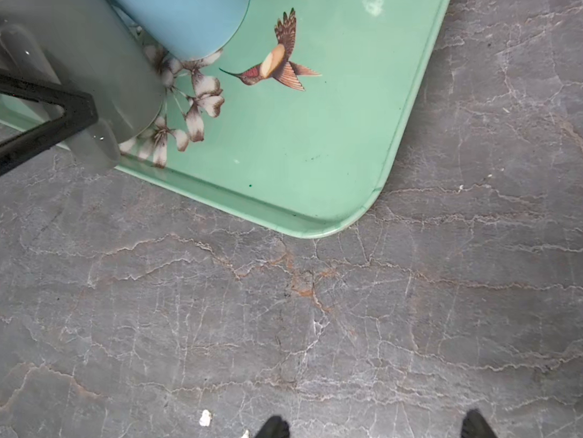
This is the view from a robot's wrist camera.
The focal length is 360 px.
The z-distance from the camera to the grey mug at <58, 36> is 239 mm.
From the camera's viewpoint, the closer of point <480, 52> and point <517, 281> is point <517, 281>.
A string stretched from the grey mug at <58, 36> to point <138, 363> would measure 189 mm.
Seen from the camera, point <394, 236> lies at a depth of 193 mm.
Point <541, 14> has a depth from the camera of 177 mm.
